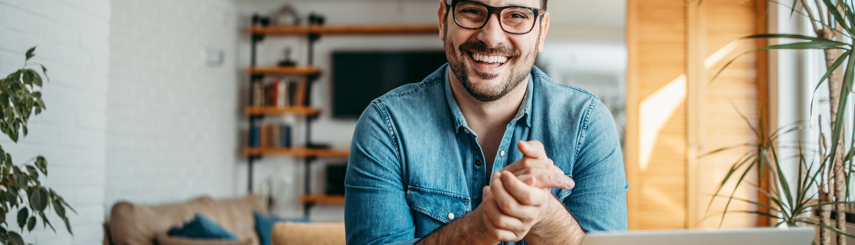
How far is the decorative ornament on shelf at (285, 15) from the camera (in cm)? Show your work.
Edge pixels: (270, 17), (300, 17)
Actual span ≈ 26.3 cm
Apparent span = 300 − 270 = 30 px
Focal length ≈ 600 px
Distance = focal length × actual span / apparent span = 600 × 26.3 / 30 = 526.0 cm
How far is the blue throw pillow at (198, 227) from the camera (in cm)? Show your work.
Edge pixels: (167, 233), (237, 236)
Actual span ≈ 36.7 cm
Apparent span = √((237 − 167)² + (236 − 233)²) = 70 px
Distance = focal length × actual span / apparent span = 600 × 36.7 / 70 = 314.6 cm
